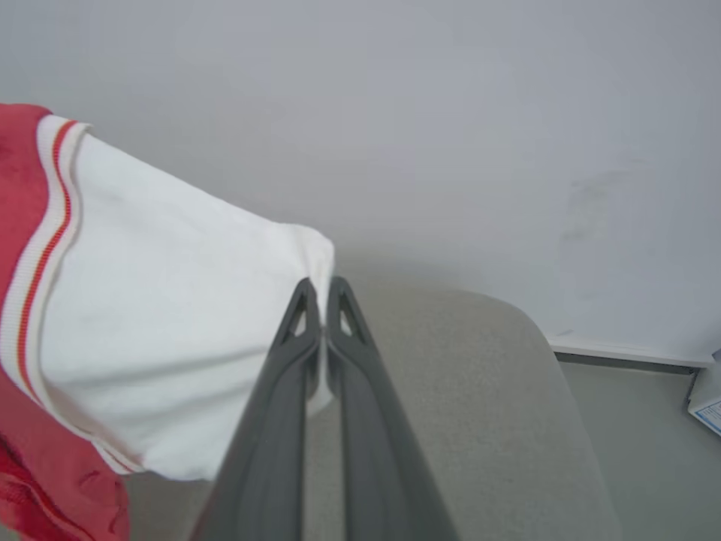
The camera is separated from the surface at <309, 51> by 17.0 inches.
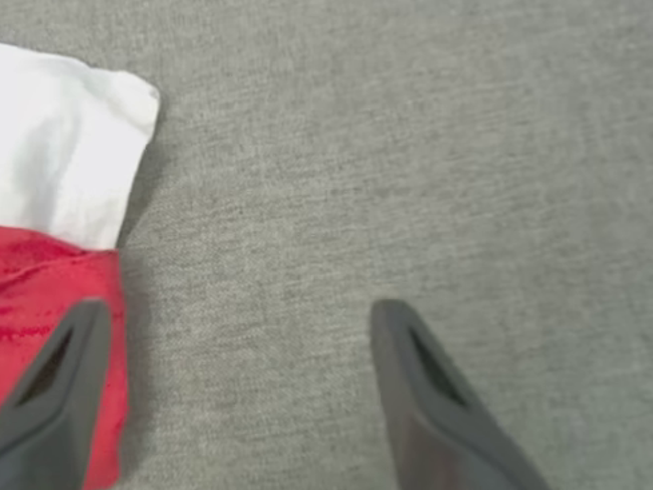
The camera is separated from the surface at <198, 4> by 7.5 inches.
